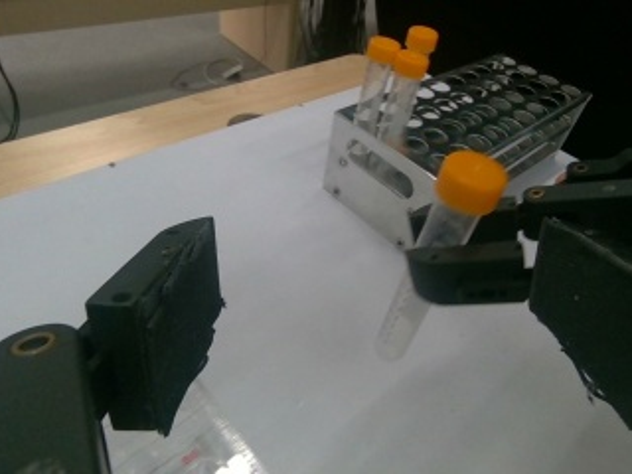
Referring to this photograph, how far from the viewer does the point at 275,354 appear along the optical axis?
25.4 cm

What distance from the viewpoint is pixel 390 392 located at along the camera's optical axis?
0.24m

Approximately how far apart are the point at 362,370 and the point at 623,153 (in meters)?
0.17

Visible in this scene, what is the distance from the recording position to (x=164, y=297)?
0.238ft

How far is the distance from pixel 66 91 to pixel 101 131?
153.2cm

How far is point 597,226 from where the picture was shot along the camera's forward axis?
0.516 ft

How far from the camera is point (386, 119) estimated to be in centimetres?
30.1

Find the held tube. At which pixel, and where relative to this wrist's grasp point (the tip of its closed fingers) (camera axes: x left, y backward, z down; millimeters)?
(449, 226), offset (-31, -32, -10)

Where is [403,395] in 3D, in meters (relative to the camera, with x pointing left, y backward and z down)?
(-0.051, -0.244, 0.091)

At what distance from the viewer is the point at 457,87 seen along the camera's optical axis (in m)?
0.36

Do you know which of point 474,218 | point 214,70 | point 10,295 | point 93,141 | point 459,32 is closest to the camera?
point 474,218

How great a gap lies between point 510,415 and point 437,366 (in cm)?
4.8

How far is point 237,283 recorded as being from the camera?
0.29m

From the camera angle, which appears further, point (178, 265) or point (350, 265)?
point (350, 265)

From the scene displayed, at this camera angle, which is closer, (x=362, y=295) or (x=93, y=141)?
(x=362, y=295)

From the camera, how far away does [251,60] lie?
6.710 feet

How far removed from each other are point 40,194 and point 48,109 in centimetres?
152.6

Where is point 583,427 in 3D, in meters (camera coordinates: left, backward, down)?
(-0.155, -0.240, 0.110)
